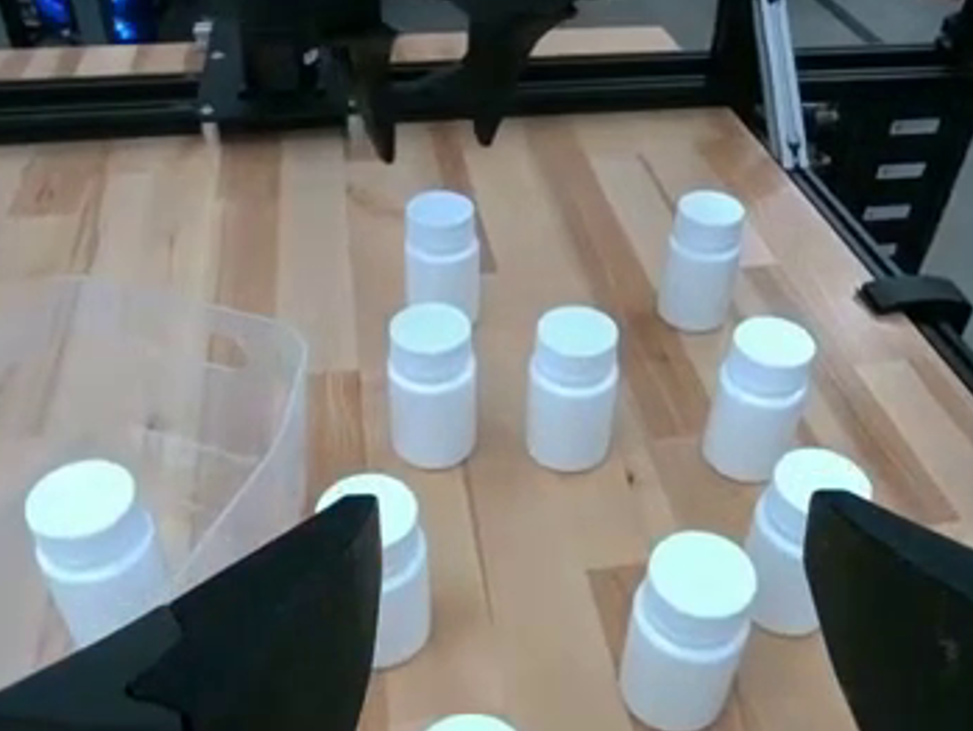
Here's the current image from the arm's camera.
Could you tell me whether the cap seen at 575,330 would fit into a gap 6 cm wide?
yes
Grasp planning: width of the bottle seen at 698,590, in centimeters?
~3.8 cm
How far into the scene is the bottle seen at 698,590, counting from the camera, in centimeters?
~29.2 cm
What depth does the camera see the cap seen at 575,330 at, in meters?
~0.396 m
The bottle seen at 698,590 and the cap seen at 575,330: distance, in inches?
~5.6 in
